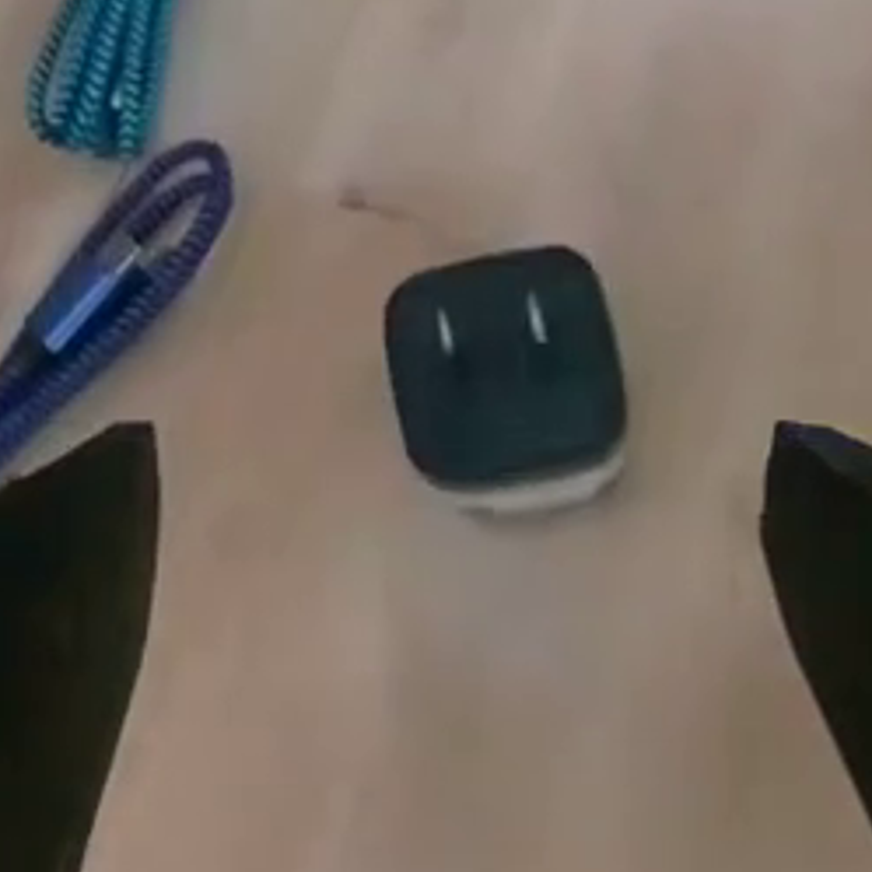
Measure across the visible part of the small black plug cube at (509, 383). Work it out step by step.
Actual span ~ 3.3 cm
Edge pixels: (393, 403), (621, 365)
Apparent span = sqrt((621 - 393)**2 + (403 - 365)**2) = 231 px
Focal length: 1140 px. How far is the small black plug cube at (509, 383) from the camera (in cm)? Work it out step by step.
Distance from the camera = focal length * actual span / apparent span = 1140 * 3.3 / 231 = 16.3 cm
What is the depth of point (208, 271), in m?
0.212
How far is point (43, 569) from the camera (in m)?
0.074
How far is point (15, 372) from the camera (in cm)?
20.3
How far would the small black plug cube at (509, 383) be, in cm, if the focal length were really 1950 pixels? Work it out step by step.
Distance from the camera = focal length * actual span / apparent span = 1950 * 3.3 / 231 = 27.9 cm
